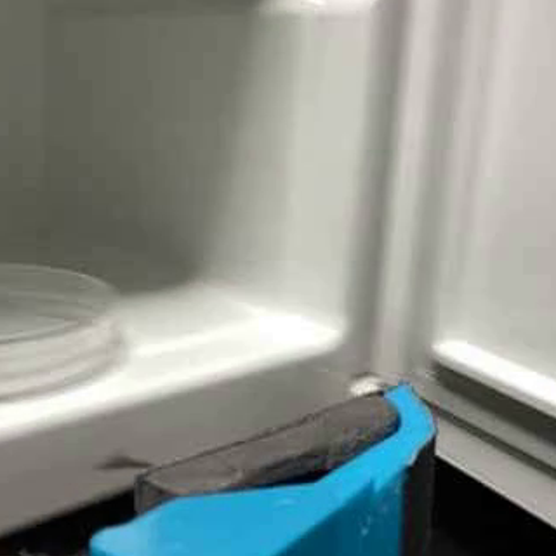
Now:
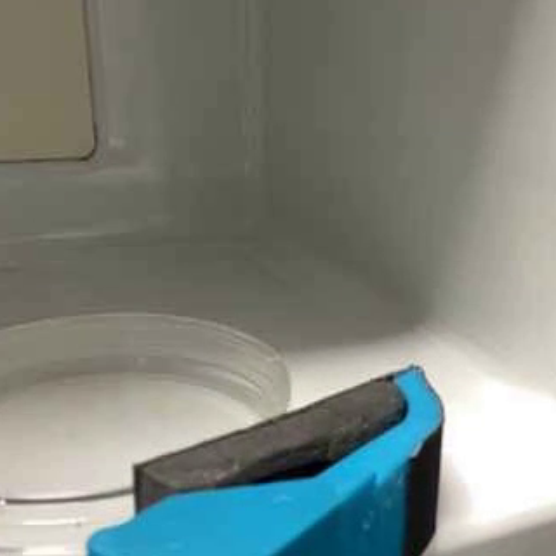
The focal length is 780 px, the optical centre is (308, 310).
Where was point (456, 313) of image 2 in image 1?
[213, 266]
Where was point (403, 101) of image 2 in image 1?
[165, 118]
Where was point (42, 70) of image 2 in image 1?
out of view
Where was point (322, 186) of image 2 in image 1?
[98, 186]
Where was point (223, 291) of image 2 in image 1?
[25, 265]
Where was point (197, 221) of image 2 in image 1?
out of view
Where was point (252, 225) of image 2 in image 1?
[32, 222]
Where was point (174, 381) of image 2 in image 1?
[16, 311]
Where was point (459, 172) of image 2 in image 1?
[210, 167]
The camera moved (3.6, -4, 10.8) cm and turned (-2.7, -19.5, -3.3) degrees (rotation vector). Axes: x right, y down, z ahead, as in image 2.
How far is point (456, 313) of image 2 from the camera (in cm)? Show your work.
Match in image 1: (213, 266)
Lens distortion: small
With the camera's turn undone = (213, 266) rotated by (2.7, 19.5, 3.3) degrees = (486, 230)
Parallax in y = 230 - 313 = -83 px
Pixels from centre = 230 - 310 = -80 px
Depth = (focal length × move down - pixels from centre × move ahead) / parallax = (780 × (-4) - (-80) × 10.8) / (-83) = (-3120 - (-864)) / (-83) = -2256 / (-83) = 27.2 cm
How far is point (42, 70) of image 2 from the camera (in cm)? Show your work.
Match in image 1: out of view, so can't triangulate
Estimated depth ≈ 36.8 cm
